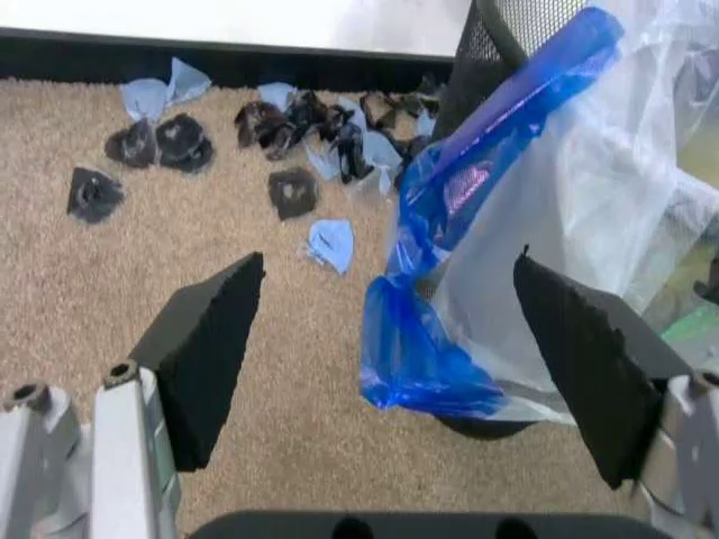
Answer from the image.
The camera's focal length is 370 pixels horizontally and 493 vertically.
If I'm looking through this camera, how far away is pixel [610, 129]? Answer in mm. 134
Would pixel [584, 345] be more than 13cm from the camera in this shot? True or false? false
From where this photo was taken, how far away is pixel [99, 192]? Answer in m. 0.41
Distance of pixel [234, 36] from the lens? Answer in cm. 47
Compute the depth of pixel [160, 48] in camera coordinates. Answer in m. 0.46
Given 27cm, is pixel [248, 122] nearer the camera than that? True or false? false
